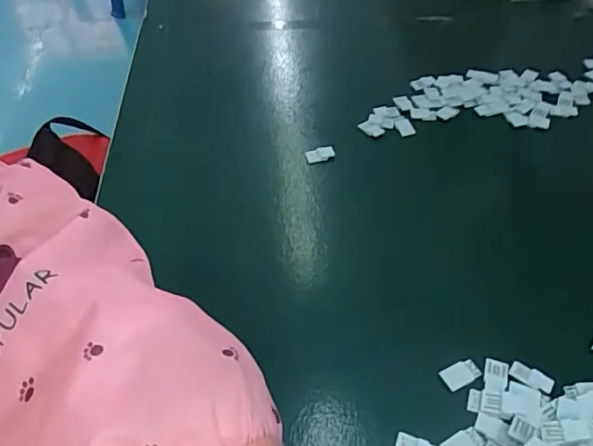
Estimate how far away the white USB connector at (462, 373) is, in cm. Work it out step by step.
Edge pixels: (444, 383), (476, 366)
Physical size ≈ 1.9 cm
Size in the image = √((476 − 444)² + (383 − 366)²) = 36 px
Focal length ≈ 510 px
Depth = focal length × physical size ÷ size in the image = 510 × 1.9 ÷ 36 = 26.9 cm
